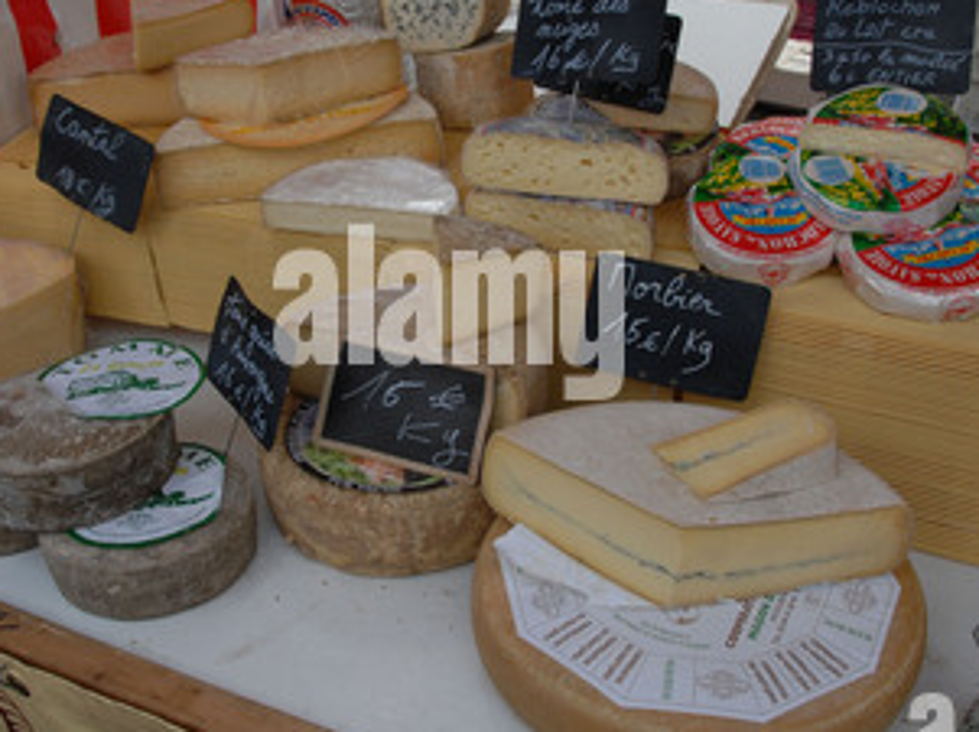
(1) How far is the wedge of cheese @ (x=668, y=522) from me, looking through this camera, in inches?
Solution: ~50.1 inches
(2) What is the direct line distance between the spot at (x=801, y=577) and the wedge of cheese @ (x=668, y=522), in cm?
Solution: ~12.9 centimetres
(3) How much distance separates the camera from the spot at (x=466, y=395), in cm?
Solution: ~143.2 centimetres
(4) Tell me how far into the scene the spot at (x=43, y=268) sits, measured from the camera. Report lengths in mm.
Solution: ~1657 millimetres
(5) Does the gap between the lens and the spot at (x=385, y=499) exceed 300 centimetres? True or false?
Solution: false
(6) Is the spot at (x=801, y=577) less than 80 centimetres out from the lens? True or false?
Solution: false
